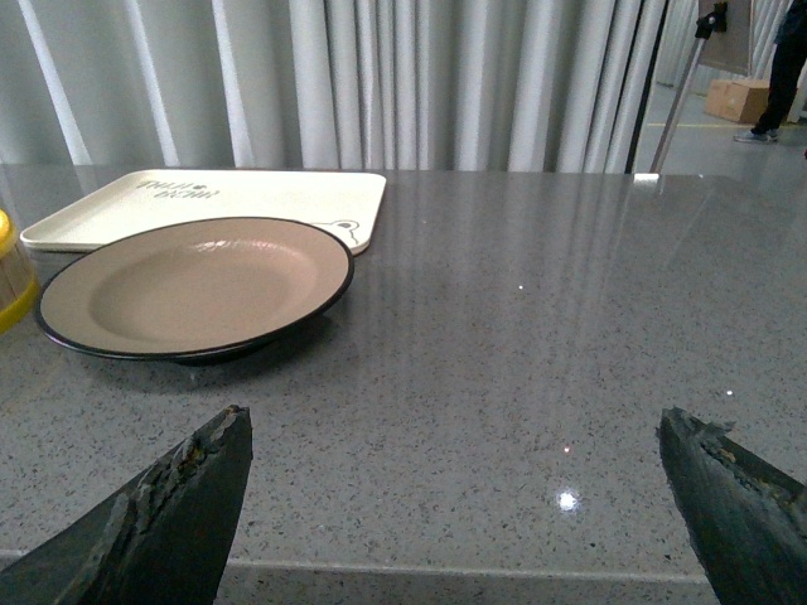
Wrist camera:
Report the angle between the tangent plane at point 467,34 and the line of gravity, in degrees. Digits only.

3

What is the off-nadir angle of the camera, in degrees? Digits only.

60

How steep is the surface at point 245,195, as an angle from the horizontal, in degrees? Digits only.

2

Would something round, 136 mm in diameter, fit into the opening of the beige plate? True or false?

true

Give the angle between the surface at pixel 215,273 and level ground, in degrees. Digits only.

11

